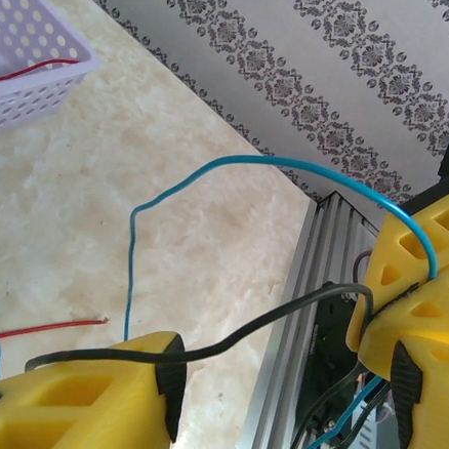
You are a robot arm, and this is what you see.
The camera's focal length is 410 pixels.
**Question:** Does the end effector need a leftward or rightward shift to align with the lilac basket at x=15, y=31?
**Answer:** left

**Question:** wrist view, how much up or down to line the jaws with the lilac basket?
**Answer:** 5.5 cm up

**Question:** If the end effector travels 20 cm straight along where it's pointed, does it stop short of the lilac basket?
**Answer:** yes

